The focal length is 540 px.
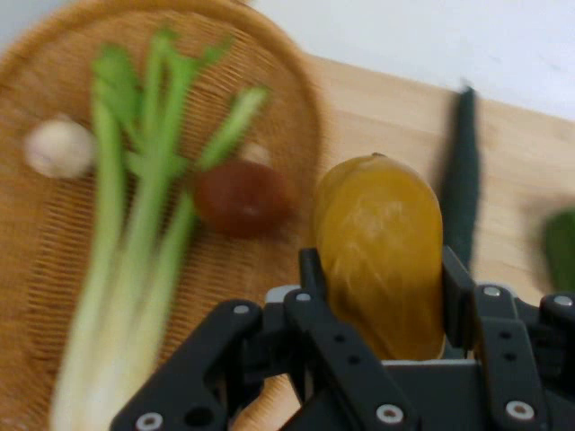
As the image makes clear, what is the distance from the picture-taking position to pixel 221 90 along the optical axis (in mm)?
443

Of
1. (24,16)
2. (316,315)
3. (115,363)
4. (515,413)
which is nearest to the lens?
(515,413)

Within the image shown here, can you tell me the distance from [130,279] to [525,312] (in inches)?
11.69

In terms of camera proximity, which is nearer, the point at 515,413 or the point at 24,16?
the point at 515,413

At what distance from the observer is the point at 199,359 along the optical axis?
0.392 ft

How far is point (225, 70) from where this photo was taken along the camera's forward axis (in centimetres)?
44.3

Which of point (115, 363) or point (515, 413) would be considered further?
point (115, 363)

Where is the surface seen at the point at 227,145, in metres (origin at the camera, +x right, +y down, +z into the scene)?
(-0.047, -0.054, 0.425)

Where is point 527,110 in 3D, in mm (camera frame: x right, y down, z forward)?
(208, -91, 477)

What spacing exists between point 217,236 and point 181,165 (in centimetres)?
6.3

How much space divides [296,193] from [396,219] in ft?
0.770

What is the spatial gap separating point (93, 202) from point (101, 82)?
0.094 m

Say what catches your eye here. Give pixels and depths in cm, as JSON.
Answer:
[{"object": "wicker basket", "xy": [296, 109], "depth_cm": 43.0}, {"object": "dark red tomato", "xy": [241, 197], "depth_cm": 37.1}, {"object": "pale garlic bulb", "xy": [58, 149], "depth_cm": 40.6}, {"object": "mango", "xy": [381, 243], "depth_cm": 17.0}, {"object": "celery stalk", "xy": [135, 243], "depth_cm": 39.8}, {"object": "long dark cucumber", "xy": [462, 170], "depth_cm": 44.8}]

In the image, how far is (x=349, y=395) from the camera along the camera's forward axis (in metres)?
0.099

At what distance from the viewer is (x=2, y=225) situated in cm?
41.4

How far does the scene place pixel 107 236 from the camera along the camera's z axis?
402 mm

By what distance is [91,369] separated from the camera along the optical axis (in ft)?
1.175

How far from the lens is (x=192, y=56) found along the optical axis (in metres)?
0.447
